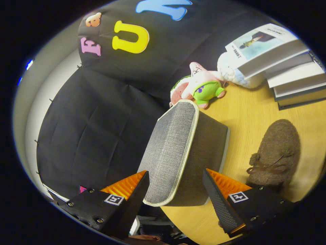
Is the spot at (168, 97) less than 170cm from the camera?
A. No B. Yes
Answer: B. Yes
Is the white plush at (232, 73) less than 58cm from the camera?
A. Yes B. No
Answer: A. Yes
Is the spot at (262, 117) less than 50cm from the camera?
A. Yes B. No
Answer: A. Yes
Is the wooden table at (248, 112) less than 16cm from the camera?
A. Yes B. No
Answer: B. No
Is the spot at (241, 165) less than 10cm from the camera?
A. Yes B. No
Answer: B. No
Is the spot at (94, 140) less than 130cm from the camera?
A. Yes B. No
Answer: A. Yes
